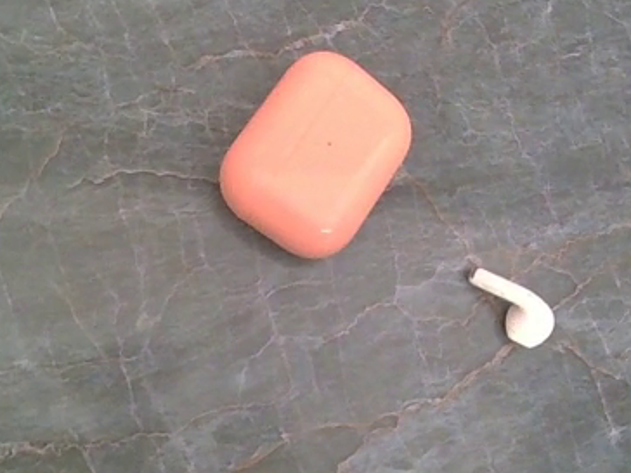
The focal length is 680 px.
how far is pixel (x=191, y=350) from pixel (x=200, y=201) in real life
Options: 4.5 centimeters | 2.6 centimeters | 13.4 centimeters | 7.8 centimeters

4.5 centimeters

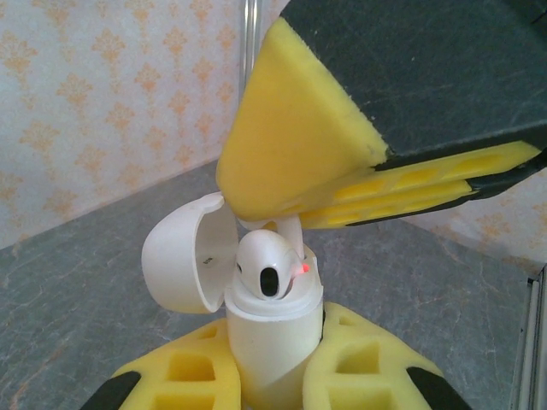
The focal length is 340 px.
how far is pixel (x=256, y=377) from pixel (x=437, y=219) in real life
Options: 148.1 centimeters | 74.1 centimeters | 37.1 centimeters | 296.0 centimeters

74.1 centimeters

